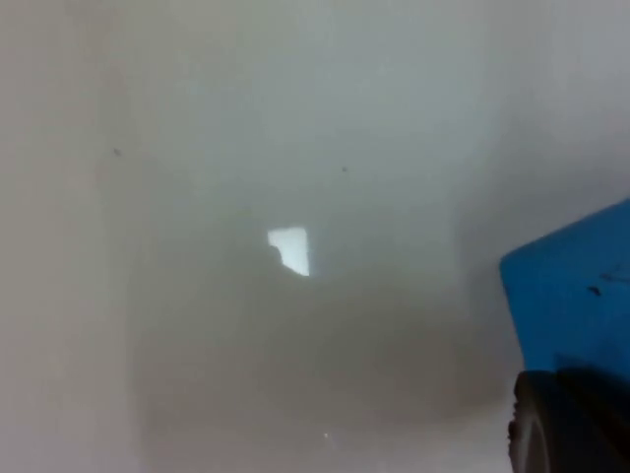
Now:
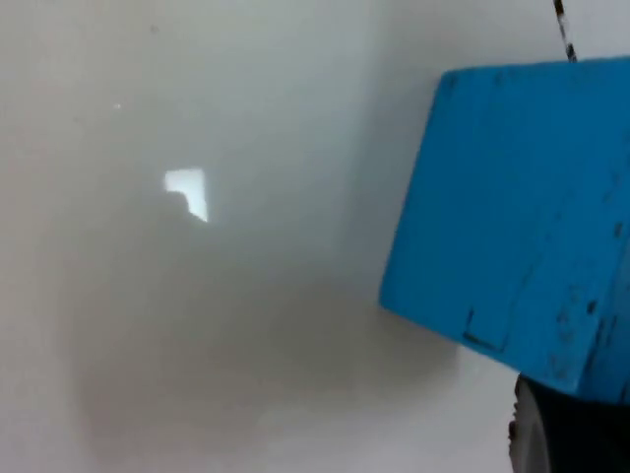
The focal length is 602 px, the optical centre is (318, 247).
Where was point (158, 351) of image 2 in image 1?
[331, 431]
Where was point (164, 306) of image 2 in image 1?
[336, 392]
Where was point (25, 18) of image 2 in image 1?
[237, 160]
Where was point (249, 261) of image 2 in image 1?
[407, 350]
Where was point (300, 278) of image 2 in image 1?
[451, 365]
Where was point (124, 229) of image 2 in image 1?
[306, 325]
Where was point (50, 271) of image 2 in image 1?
[249, 362]
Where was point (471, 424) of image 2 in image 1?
out of view
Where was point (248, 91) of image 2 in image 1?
[407, 203]
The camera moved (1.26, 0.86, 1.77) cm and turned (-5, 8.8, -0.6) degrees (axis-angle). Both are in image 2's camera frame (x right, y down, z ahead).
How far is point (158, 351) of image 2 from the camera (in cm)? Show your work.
Match in image 1: (331, 431)
Lens distortion: small
With the camera's turn undone = (331, 431) rotated by (5, -8.8, 0.6) degrees = (237, 376)
Disparity in x = 237 - 158 = 79 px
Pixels from centre = 237 - 318 = -81 px
Depth = (focal length * move right - pixels from centre * move ahead) / disparity = (602 * 1.26 - (-81) * 1.77) / 79 = (758.52 - (-143.37)) / 79 = 901.89 / 79 = 11.4 cm
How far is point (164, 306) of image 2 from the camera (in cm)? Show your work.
Match in image 1: (336, 392)
Lens distortion: small
With the camera's turn undone = (336, 392) rotated by (5, -8.8, 0.6) degrees = (242, 338)
Disparity in x = 242 - 164 = 78 px
Pixels from centre = 242 - 318 = -76 px
Depth = (focal length * move right - pixels from centre * move ahead) / disparity = (602 * 1.26 - (-76) * 1.77) / 78 = (758.52 - (-134.52)) / 78 = 893.04 / 78 = 11.4 cm
